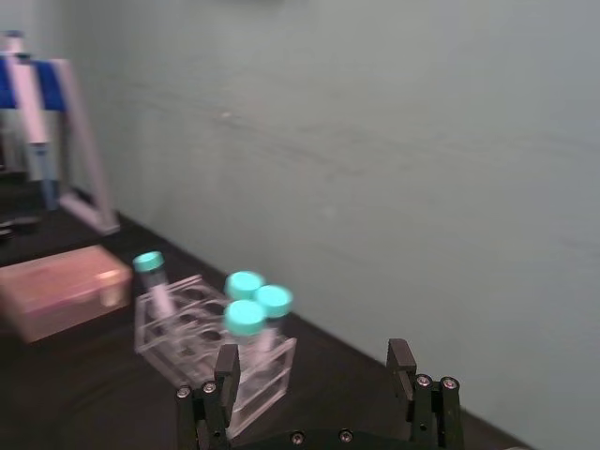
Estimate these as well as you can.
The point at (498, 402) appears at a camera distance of 669 millimeters.
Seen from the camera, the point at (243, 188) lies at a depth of 890 millimeters.
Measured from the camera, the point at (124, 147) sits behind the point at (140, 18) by 180 millimeters.
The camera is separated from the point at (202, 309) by 445 millimeters.
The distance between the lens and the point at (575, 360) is 574 millimeters.
